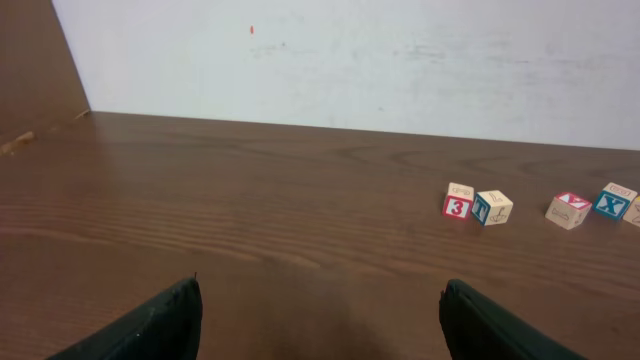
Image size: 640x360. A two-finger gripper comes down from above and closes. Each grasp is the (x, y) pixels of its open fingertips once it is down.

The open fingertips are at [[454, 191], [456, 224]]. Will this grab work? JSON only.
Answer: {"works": true}

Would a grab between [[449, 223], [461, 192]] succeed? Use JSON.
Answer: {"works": true}

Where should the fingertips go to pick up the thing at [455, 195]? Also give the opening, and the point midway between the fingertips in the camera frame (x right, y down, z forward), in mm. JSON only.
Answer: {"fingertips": [[439, 193], [464, 224]], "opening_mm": 64, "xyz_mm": [158, 33, 397]}

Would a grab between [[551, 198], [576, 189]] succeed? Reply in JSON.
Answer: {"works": false, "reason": "misses"}

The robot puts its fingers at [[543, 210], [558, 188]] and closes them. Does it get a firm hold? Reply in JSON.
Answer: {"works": false, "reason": "slips"}

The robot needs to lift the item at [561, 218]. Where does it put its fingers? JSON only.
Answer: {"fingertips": [[532, 201], [602, 231]]}

